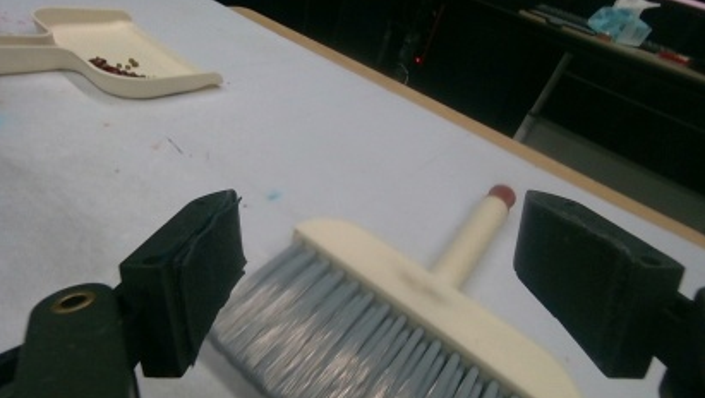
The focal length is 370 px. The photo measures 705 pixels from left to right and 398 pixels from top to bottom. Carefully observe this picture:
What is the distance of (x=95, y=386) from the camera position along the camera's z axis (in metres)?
0.046

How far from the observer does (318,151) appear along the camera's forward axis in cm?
31.7

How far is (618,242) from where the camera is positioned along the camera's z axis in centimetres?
7.2

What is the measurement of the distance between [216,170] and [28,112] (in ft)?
0.459

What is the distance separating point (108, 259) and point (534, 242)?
19.2 centimetres

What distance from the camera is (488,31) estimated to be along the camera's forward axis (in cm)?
161.7

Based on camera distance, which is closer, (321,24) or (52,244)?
(52,244)

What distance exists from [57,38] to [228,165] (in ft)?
0.835

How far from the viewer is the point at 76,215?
0.658 feet

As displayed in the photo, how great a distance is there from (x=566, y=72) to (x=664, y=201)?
593mm

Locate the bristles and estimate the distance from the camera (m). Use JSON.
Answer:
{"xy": [355, 337], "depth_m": 0.170}

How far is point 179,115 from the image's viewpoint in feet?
1.007

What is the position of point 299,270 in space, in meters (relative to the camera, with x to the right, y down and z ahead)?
(-0.028, 0.037, 0.192)

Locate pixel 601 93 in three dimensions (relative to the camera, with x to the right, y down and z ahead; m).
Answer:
(0.914, -0.388, 1.370)

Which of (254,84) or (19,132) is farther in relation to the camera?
(254,84)

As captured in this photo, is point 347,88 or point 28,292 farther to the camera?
point 347,88

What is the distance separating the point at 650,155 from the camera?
135.1 centimetres

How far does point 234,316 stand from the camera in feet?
0.543
